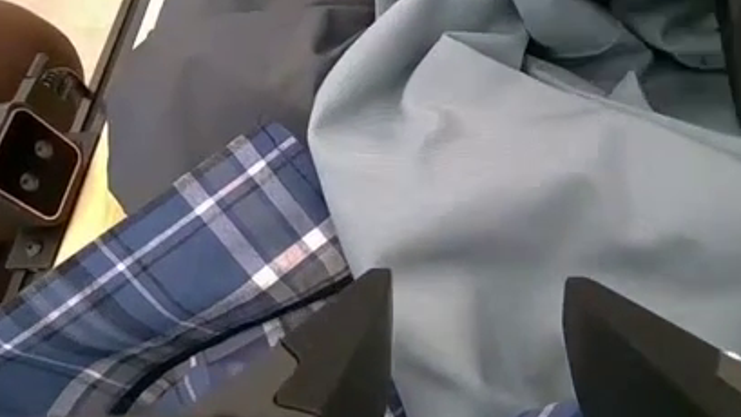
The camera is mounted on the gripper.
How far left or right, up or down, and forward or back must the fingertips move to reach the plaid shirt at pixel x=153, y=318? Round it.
left by 9 cm, down by 4 cm, forward by 5 cm
